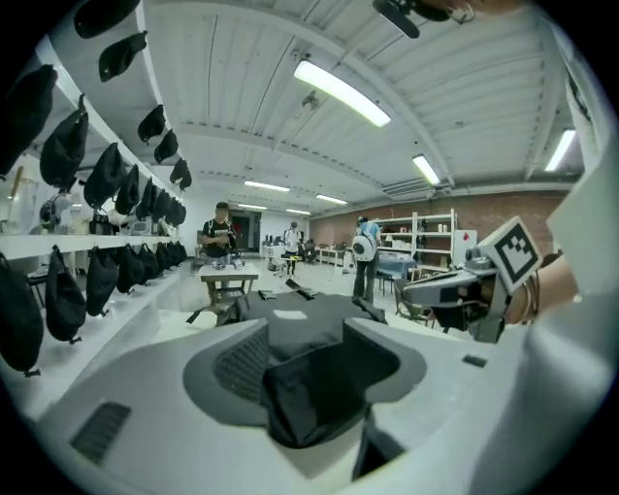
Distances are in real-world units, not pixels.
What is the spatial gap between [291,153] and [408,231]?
3.70m

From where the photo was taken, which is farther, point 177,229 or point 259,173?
point 259,173

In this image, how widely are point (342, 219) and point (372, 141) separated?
3.49 meters

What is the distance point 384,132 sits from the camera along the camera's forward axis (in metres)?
1.88

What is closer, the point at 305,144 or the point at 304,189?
the point at 305,144

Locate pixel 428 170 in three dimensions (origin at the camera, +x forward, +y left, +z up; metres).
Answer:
(2.119, -2.239, 1.454)

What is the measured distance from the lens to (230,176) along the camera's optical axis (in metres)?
3.71

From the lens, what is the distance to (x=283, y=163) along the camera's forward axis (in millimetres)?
3184

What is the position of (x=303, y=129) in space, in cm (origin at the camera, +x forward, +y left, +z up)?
(204.1, 10.1, 196.5)

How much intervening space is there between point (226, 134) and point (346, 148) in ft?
7.21

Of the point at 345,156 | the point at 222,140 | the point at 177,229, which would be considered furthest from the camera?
the point at 345,156

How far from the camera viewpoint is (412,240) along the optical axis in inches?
137.17

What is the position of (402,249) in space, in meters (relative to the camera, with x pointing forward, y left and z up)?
(3.767, -2.640, -0.069)

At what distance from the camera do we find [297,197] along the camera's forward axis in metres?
5.27

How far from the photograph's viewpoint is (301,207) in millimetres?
5594

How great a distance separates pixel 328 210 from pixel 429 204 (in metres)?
3.49

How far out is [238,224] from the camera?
17.677 ft

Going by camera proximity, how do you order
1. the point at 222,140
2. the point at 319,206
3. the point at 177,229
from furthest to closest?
the point at 319,206 → the point at 222,140 → the point at 177,229

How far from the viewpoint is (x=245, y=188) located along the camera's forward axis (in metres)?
4.56

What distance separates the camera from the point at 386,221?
4.16 meters

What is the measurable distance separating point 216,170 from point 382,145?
13.191 feet

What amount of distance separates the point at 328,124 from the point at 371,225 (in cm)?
180.2

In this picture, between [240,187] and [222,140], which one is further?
[240,187]
